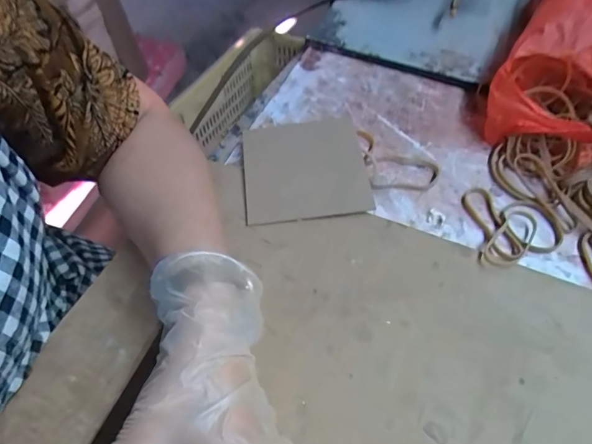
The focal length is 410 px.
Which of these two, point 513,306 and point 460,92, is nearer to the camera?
point 513,306

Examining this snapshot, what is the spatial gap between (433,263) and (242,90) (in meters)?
0.926

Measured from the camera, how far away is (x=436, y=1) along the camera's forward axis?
0.499 meters

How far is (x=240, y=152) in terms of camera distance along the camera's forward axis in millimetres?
379

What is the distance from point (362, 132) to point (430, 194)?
0.293ft

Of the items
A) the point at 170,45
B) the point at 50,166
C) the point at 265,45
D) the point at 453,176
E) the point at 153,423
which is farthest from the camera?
the point at 170,45

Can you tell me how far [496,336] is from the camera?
11.13 inches

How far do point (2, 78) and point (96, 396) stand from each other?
0.194m

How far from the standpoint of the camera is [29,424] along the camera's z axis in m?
0.251

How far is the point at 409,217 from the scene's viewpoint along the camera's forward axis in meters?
0.344

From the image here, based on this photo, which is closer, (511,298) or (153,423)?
(153,423)

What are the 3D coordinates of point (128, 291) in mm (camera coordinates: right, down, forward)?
(-124, 52, 302)

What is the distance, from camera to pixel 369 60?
0.459 metres

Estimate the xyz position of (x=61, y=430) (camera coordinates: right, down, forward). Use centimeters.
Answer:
(-14.3, 12.8, 24.9)

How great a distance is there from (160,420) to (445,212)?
0.879ft

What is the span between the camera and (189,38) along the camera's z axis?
5.295ft

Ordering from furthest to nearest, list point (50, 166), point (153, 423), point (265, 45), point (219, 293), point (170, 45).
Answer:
point (170, 45) → point (265, 45) → point (50, 166) → point (219, 293) → point (153, 423)

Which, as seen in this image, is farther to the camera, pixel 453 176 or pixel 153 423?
pixel 453 176

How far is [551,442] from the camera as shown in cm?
24.7

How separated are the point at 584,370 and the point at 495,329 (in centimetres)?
6.0

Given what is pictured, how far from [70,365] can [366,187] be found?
0.261 metres

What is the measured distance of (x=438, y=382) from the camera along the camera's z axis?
266mm

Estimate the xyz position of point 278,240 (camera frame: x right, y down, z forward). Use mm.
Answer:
(-14, 15, 327)
